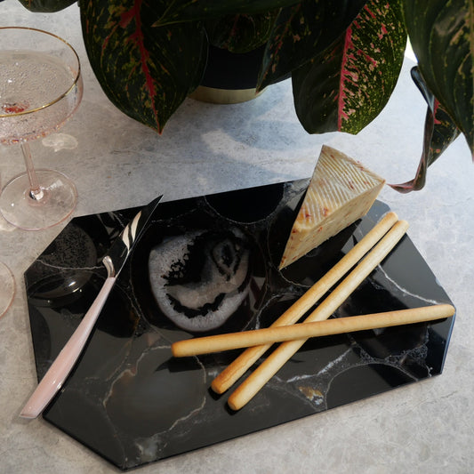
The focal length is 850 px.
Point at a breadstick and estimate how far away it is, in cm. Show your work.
Pixel: (309, 331)
Endpoints: (173, 349), (453, 309)
Apparent span = sqrt((453 - 173)^2 + (349 - 309)^2) = 283 px
Real span ≈ 24.2 cm
Depth = focal length * real span / apparent span = 850 * 24.2 / 283 = 72.7 cm
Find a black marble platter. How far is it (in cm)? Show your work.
Pixel: (156, 297)
Endpoints: (36, 340), (448, 301)
Apparent span = sqrt((448 - 36)^2 + (340 - 301)^2) = 414 px
Real span ≈ 36.4 cm
Depth = focal length * real span / apparent span = 850 * 36.4 / 414 = 74.7 cm
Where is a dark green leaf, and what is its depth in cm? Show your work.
Pixel: (432, 136)
Endpoints: (417, 68), (421, 188)
Apparent span = sqrt((421 - 417)^2 + (188 - 68)^2) = 120 px
Real span ≈ 10.0 cm
Depth = focal length * real span / apparent span = 850 * 10.0 / 120 = 70.8 cm
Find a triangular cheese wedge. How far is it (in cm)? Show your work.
Pixel: (331, 202)
Endpoints: (280, 269), (359, 163)
Apparent span = sqrt((359 - 280)^2 + (269 - 163)^2) = 132 px
Real span ≈ 12.3 cm
Depth = focal length * real span / apparent span = 850 * 12.3 / 132 = 79.2 cm
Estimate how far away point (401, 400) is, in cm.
73.9
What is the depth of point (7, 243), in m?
0.790
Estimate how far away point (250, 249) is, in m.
0.798
